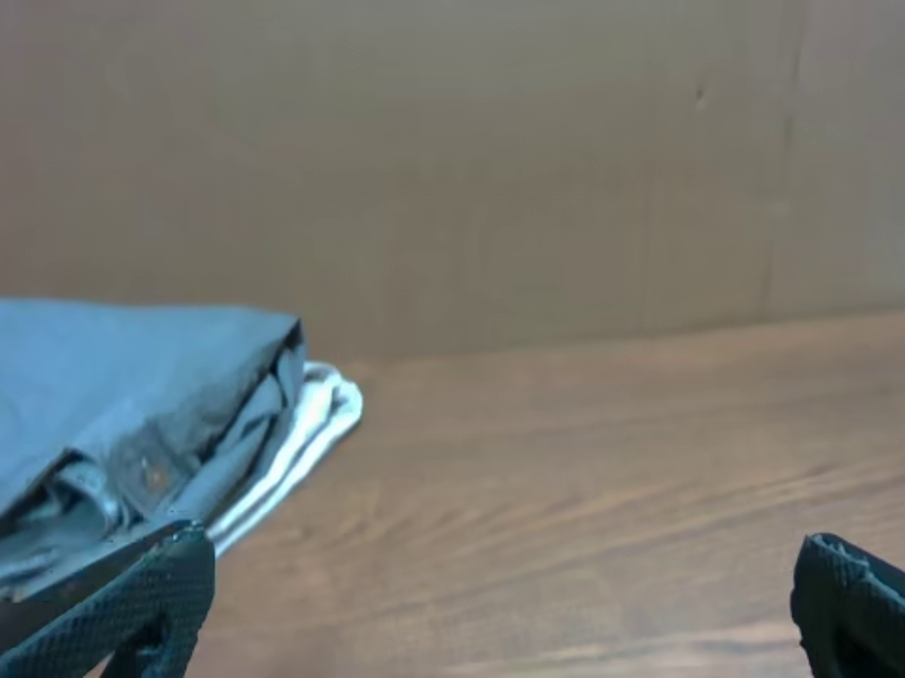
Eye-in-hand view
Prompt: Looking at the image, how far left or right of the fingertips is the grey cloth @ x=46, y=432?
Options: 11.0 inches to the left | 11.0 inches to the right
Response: 11.0 inches to the left

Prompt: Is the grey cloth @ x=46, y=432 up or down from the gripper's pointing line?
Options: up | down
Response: down

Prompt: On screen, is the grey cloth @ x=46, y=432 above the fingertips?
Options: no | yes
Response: yes

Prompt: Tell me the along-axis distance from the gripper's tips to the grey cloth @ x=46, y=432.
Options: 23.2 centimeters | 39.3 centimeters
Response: 23.2 centimeters

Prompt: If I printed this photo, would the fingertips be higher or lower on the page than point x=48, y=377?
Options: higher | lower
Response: lower

